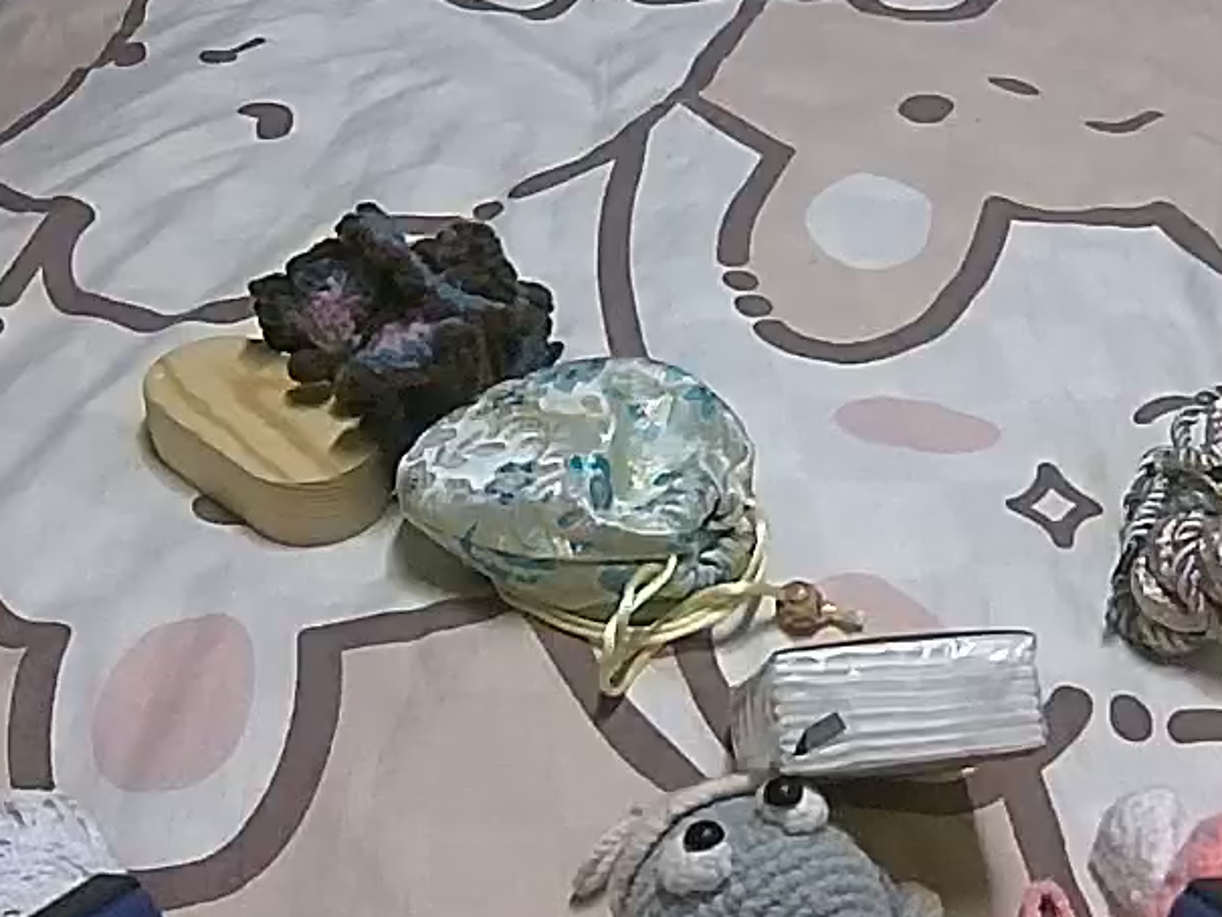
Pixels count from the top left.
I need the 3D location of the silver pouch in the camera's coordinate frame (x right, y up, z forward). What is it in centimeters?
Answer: 4.5, -3.0, 28.4
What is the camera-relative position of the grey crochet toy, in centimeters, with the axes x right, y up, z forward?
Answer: 1.9, -6.8, 26.9
